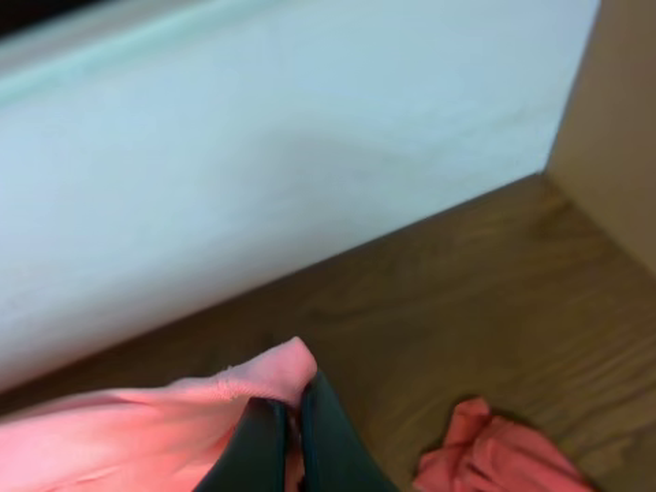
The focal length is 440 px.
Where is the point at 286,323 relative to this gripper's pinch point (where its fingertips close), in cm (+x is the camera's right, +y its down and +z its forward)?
(-4.7, 6.5, 47.8)

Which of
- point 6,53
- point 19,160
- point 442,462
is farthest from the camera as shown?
point 442,462

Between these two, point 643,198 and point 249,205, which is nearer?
point 249,205

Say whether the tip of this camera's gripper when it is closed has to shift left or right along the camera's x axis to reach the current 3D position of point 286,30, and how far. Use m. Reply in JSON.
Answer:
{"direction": "left", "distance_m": 0.027}

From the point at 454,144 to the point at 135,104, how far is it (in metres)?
0.370

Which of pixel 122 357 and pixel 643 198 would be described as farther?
pixel 122 357

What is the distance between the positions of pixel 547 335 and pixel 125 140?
49.2cm

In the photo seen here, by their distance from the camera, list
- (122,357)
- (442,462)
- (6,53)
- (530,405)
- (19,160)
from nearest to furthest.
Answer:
(6,53) → (19,160) → (442,462) → (530,405) → (122,357)

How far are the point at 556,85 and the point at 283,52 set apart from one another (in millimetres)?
355

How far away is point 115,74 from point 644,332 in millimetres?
590

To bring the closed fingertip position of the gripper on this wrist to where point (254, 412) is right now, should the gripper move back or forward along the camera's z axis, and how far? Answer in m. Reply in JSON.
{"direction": "back", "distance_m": 0.022}

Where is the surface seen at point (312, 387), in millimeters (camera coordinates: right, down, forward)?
(-3, 26, 83)

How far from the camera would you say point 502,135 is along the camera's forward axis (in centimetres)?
57.9

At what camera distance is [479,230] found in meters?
0.621

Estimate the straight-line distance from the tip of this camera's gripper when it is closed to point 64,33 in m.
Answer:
0.344

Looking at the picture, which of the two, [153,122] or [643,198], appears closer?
[153,122]

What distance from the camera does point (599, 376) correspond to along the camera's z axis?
19.26 inches

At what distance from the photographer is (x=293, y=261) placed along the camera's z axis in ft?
1.977

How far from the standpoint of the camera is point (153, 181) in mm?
423

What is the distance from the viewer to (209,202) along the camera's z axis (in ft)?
1.545

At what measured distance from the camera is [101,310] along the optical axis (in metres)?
0.526

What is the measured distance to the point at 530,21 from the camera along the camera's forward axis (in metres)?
0.466

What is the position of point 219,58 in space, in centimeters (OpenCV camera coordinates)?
(-9.1, -15.7, 36.3)

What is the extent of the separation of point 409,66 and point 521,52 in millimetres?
138

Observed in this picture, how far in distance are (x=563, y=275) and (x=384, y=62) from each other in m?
0.344

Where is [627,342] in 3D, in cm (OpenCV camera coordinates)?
(32.5, 10.5, 50.8)

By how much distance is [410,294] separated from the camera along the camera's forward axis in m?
0.575
